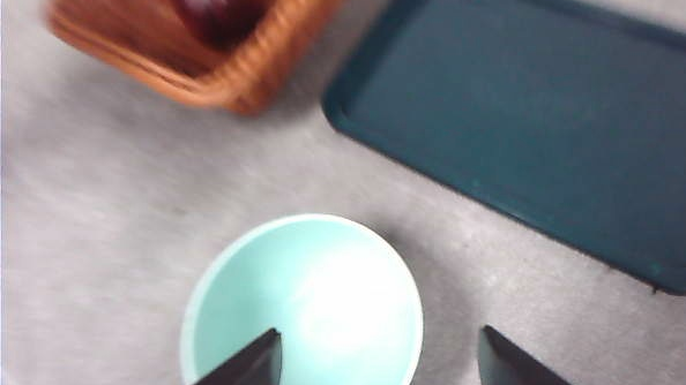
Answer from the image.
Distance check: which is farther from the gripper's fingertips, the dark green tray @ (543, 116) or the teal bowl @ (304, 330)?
dark green tray
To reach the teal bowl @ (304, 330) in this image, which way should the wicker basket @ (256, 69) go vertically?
down
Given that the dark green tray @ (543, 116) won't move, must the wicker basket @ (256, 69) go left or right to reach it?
right
